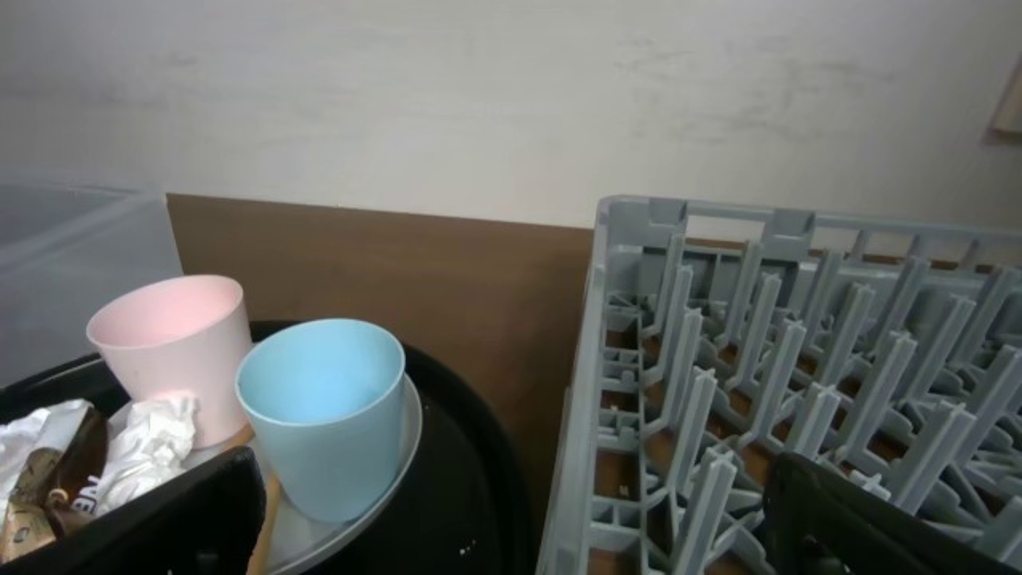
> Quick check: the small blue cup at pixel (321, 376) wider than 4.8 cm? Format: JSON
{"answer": true}
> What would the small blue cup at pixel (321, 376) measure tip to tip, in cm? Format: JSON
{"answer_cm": 9.5}
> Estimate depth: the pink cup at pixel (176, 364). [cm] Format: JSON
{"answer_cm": 26.7}
